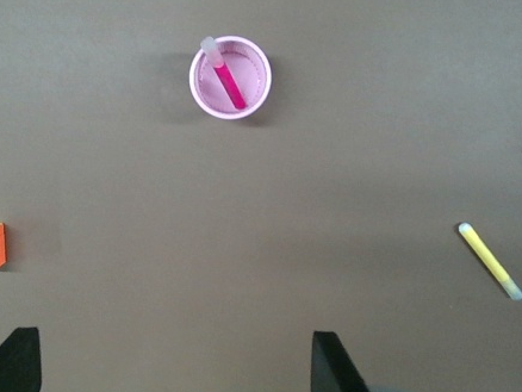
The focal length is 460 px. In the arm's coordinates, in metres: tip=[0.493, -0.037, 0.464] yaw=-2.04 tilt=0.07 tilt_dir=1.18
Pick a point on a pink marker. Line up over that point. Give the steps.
Pink marker: pixel (210, 48)
Where the gripper would land: (221, 197)
Error right in the image ≈ -0.005 m
Error up in the image ≈ 0.175 m
Image right, in the arm's axes = (cos(yaw), sin(yaw)) = (cos(-2.04), sin(-2.04)) = (-0.452, -0.892)
Image up, in the arm's axes = (-sin(yaw), cos(yaw)) = (0.892, -0.452)
Move = error right × image right + error up × image up = -0.005 × (-0.452, -0.892) + 0.175 × (0.892, -0.452) = (0.158, -0.075) m
Target = tip + move = (0.493, -0.037) + (0.158, -0.075) = (0.651, -0.112) m
Distance to move = √(0.158² + (-0.075)²) = 0.175 m
Already lined up (within 0.02 m)? 0.175 ≥ 0.02, so no
